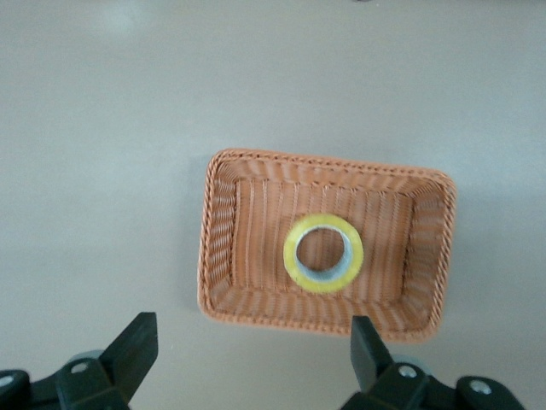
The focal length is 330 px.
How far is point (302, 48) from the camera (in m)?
0.50
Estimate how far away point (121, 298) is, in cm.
53.7
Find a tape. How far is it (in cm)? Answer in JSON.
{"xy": [323, 254], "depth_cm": 51.9}
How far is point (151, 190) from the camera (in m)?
0.52
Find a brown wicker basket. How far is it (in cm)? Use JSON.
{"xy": [217, 248], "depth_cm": 48.9}
